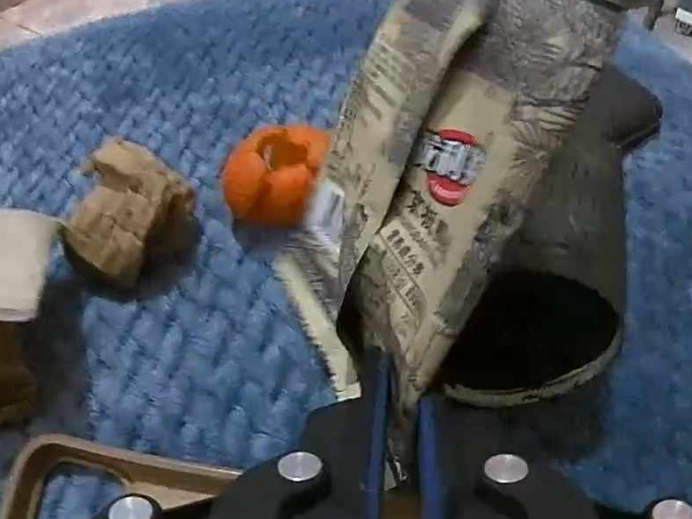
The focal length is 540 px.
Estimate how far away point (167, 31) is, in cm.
28.9
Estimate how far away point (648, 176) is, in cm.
23.1
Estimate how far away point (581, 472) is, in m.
0.138
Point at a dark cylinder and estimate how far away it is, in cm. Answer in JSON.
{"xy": [568, 269], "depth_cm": 11.9}
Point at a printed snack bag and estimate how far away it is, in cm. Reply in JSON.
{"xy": [445, 181], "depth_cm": 10.4}
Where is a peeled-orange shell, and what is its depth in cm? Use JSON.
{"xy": [274, 181], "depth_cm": 18.5}
